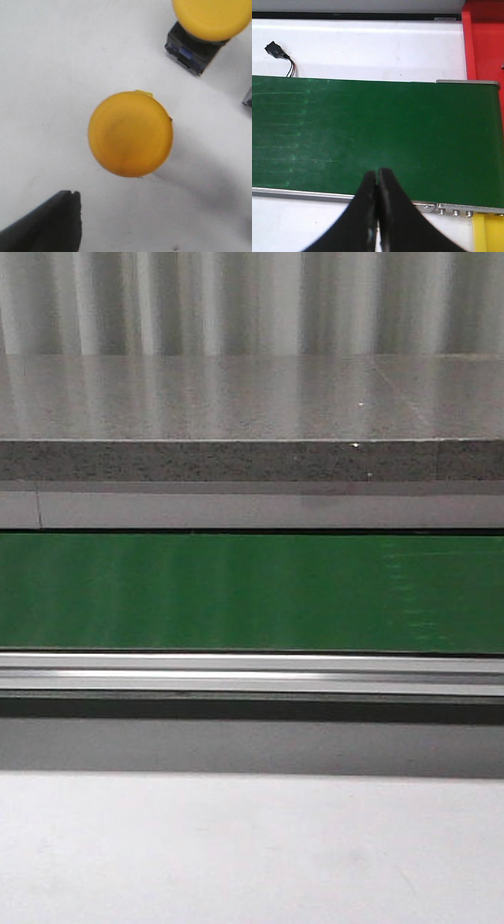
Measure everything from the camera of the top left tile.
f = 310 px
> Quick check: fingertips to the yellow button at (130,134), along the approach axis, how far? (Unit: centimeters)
That'd be 3 centimeters.
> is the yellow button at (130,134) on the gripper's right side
No.
